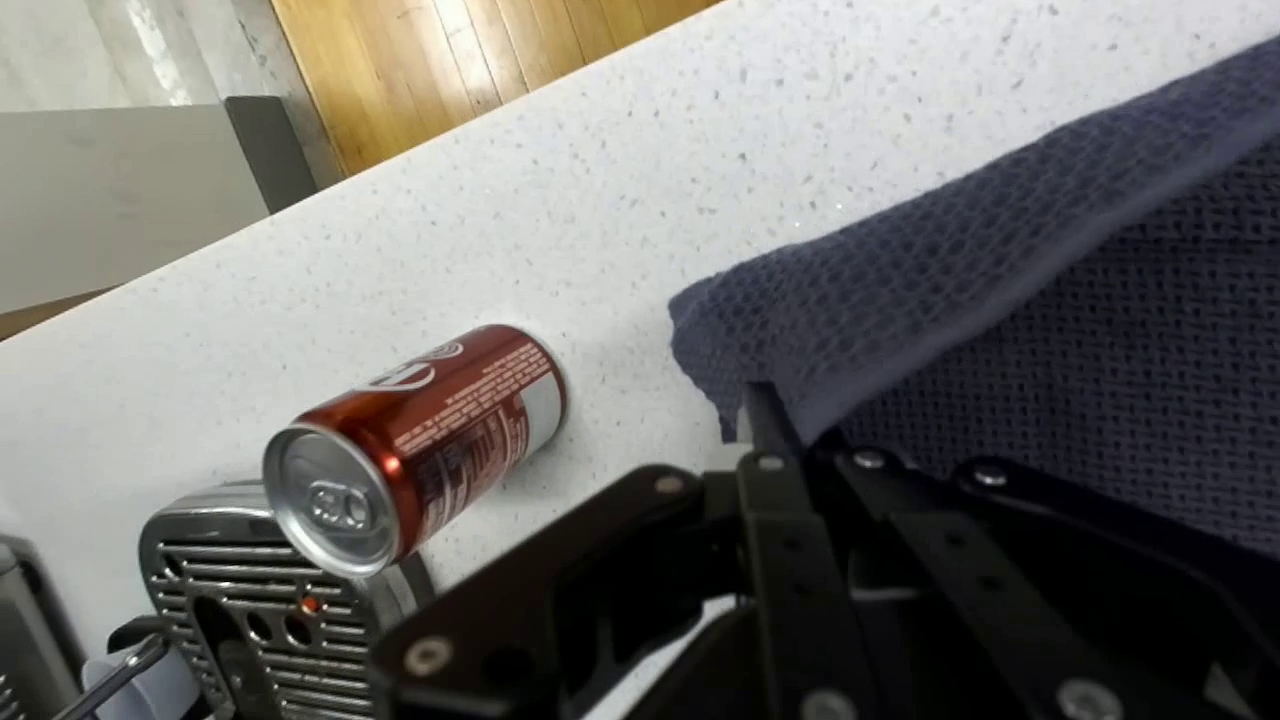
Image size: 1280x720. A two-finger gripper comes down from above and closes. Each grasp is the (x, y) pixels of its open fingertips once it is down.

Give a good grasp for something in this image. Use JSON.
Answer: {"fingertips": [[334, 364], [456, 556]]}

